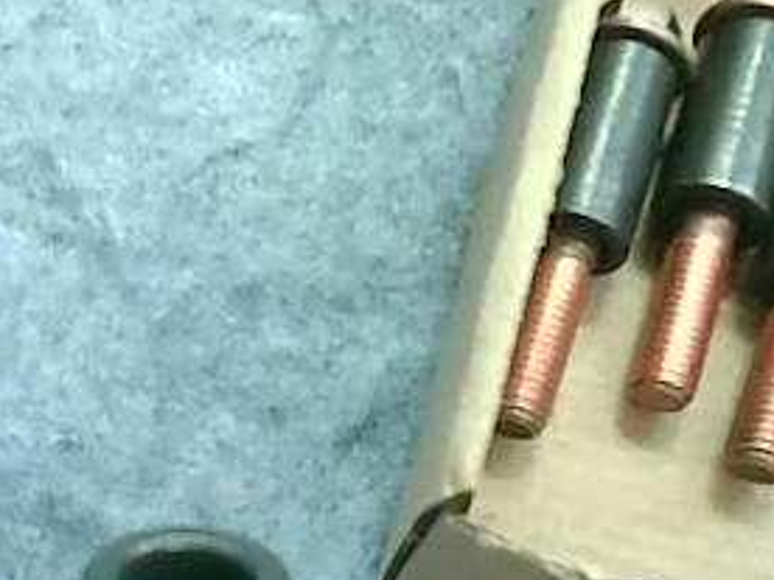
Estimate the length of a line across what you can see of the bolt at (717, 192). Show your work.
Real span ~ 1.6 cm
Edges: (664, 176), (771, 210)
Apparent span = sqrt((771 - 664)**2 + (210 - 176)**2) = 112 px
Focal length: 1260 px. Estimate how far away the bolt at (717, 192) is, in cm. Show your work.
Distance = focal length * real span / apparent span = 1260 * 1.6 / 112 = 18.0 cm
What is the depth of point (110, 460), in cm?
18.6
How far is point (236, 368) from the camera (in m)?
0.193
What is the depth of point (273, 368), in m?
0.193
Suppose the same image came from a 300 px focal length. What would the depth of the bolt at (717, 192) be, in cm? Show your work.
Distance = focal length * real span / apparent span = 300 * 1.6 / 112 = 4.3 cm
